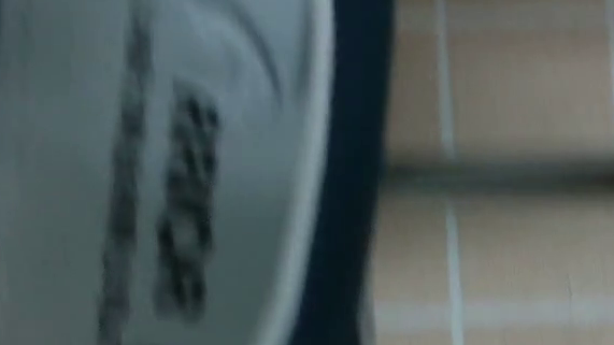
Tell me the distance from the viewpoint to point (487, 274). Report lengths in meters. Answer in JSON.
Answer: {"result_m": 0.259}
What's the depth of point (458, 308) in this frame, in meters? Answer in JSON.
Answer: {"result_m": 0.256}
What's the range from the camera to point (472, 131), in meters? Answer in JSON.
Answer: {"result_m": 0.274}
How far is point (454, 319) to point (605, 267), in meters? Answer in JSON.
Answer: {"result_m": 0.044}
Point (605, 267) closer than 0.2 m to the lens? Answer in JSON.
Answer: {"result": false}
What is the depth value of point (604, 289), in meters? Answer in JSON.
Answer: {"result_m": 0.254}
